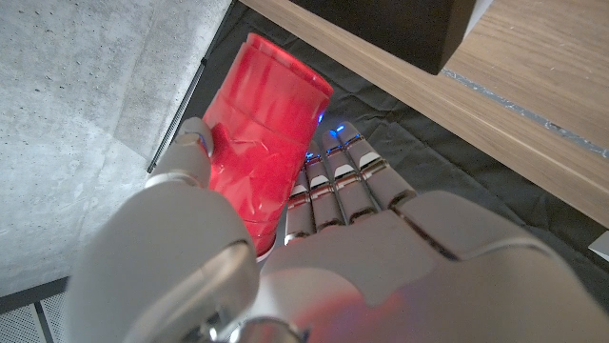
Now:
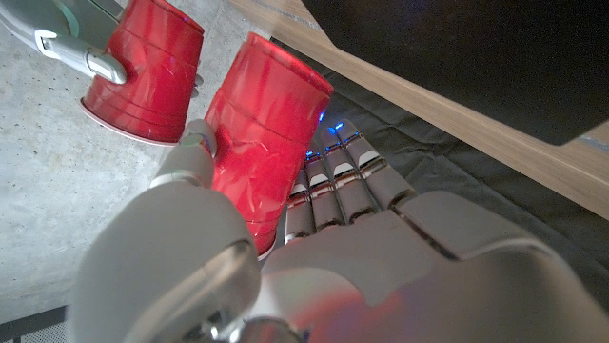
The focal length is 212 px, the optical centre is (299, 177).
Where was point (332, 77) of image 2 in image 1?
[296, 45]
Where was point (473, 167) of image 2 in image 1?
[420, 131]
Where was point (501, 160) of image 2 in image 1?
[442, 124]
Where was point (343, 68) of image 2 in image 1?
[306, 34]
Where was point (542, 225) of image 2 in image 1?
[470, 178]
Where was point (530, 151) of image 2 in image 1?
[459, 112]
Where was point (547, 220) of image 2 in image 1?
[473, 174]
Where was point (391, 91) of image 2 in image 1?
[351, 59]
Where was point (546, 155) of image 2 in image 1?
[469, 114]
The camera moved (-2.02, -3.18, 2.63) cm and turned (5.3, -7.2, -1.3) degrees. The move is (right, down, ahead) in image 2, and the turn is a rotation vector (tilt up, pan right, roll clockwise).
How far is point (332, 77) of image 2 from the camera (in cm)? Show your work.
Match in image 1: (296, 45)
Lens distortion: small, but non-square pixels can throw off triangulation
Depth by eye: about 72.0 cm
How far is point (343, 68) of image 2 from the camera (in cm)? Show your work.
Match in image 1: (306, 34)
Lens distortion: small, but non-square pixels can throw off triangulation
Depth by eye: about 59.9 cm
